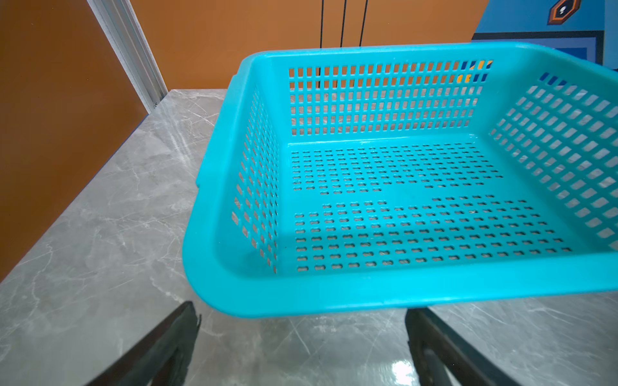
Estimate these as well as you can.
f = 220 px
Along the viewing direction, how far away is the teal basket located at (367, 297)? Around 7.6 centimeters
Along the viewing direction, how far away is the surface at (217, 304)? Around 7.6 centimeters
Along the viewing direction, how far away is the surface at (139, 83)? Around 41.7 centimeters
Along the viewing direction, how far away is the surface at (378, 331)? Around 16.2 centimeters
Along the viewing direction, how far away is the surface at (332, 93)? Around 26.1 centimeters
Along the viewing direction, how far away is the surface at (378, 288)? Around 7.8 centimeters
